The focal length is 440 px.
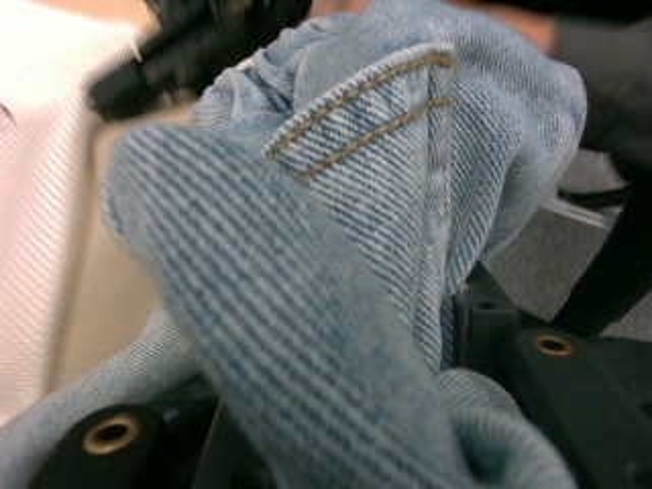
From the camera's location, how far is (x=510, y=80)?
0.317 ft

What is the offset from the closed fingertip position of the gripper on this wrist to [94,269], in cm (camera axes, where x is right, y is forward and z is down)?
(-14.7, 14.5, 0.7)

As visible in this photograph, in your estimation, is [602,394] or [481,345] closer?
[602,394]

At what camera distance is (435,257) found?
86 millimetres

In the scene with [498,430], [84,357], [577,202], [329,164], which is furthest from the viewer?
[577,202]

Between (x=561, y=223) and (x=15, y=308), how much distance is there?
1.342 metres

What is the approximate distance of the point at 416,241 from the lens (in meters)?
0.083

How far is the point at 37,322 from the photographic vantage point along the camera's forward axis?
0.238 metres

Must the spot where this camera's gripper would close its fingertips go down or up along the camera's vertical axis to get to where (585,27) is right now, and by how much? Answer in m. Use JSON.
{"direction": "up", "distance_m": 0.133}

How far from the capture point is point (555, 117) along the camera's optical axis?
0.098m

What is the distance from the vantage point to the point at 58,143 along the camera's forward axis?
266mm

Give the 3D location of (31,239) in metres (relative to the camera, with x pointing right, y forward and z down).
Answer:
(-0.163, 0.254, -0.003)

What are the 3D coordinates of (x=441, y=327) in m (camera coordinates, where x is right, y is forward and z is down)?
(0.023, 0.087, 0.016)

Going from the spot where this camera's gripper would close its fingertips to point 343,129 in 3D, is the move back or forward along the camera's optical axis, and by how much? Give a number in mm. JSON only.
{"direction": "back", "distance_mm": 33}

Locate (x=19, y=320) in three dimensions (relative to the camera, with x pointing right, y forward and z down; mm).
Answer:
(-161, 241, 40)

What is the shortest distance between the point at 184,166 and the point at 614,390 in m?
0.069

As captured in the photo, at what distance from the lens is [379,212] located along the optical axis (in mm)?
80

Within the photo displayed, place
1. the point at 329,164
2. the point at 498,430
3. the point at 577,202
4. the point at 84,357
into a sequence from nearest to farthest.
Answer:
the point at 498,430 → the point at 329,164 → the point at 84,357 → the point at 577,202

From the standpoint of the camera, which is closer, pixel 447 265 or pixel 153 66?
pixel 447 265

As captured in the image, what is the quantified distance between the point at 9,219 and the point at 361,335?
28.3cm

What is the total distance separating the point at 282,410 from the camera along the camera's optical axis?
0.182 ft

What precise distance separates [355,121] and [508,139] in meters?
0.034

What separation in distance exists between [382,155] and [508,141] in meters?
0.029

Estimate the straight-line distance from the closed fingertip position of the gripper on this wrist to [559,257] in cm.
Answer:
127.5

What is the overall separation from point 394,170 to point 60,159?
249 millimetres

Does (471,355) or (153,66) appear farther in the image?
(153,66)

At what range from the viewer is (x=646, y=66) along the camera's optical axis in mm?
244
